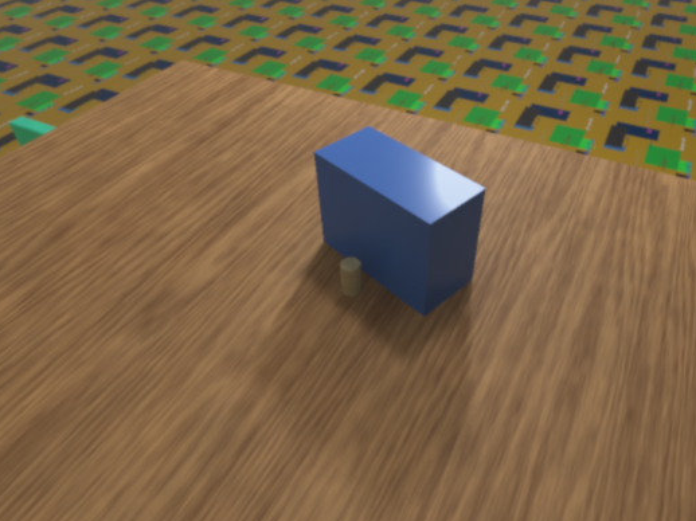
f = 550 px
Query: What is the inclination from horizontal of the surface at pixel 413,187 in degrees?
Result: 0 degrees.
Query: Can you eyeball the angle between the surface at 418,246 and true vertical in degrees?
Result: 0 degrees.
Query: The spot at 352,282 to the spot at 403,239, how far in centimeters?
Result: 6.9 centimeters.
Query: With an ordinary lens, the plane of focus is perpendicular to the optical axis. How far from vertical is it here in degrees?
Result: 43 degrees.
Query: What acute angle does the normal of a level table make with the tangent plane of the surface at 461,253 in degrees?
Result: 0 degrees.
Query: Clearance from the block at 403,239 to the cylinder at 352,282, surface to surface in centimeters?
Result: 1.4 centimeters.
